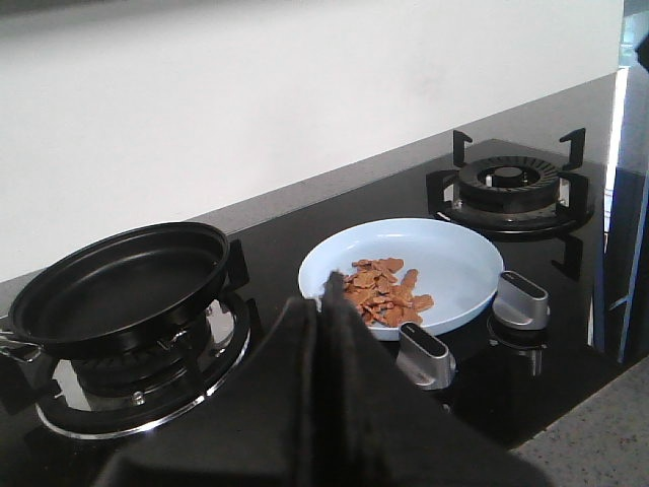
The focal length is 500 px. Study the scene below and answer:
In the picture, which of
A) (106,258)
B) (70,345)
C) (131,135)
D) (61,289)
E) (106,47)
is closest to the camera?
(70,345)

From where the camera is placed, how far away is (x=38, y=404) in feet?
1.245

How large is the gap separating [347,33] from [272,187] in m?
0.246

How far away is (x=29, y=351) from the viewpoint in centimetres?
36.7

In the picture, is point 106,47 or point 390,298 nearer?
point 390,298

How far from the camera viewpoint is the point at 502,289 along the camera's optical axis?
0.390 meters

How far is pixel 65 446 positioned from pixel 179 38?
1.507ft

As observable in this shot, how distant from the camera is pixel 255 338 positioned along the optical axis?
0.431 meters

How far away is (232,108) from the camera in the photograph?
2.206 ft

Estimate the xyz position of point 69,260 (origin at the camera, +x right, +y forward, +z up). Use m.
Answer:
(-0.221, 0.433, -0.034)

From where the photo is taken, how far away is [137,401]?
365 millimetres

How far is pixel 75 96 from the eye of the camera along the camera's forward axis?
0.577m

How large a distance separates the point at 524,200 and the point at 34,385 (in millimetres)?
485

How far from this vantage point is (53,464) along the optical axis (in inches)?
13.54

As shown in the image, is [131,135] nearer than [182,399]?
No

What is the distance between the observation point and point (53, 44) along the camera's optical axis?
0.548 m

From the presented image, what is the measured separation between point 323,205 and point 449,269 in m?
0.234

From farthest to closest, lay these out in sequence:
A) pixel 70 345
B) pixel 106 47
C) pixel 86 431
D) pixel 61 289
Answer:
pixel 106 47 > pixel 61 289 > pixel 86 431 > pixel 70 345

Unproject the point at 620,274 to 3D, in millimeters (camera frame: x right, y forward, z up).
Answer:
(253, 431, -46)

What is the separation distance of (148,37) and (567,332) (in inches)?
21.19

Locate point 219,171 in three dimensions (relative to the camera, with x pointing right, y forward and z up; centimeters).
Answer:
(-14.8, 69.6, 6.9)

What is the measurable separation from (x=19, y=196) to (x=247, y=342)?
1.186 ft

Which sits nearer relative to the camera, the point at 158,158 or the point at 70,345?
the point at 70,345
